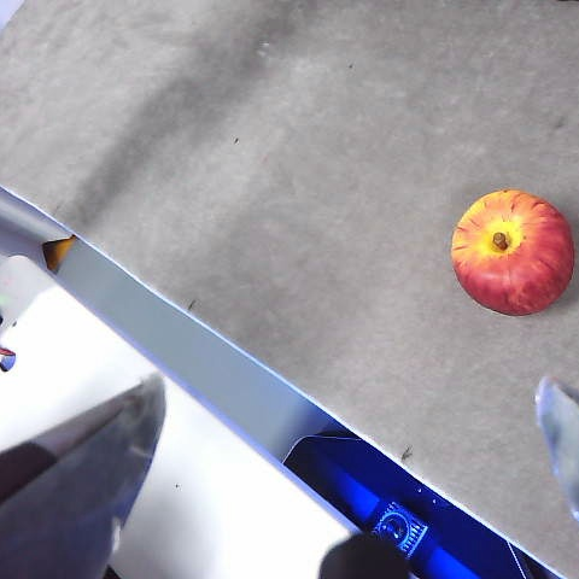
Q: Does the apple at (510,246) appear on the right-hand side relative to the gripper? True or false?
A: True
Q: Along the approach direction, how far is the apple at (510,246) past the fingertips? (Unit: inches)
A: The apple at (510,246): 7.1in.
